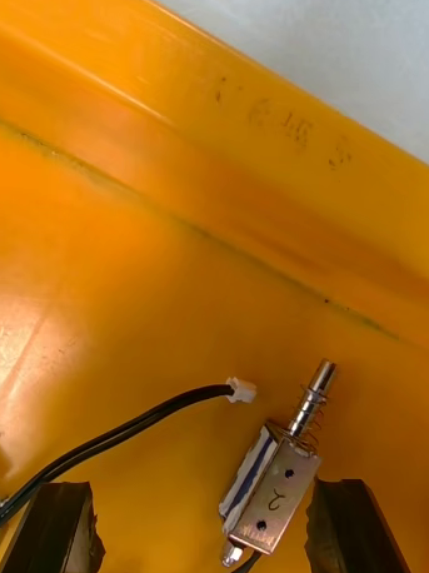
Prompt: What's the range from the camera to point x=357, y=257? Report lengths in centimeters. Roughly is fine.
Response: 9

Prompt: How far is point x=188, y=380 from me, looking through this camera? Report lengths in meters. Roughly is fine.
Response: 0.14

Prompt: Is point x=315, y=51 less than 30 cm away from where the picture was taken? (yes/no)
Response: yes

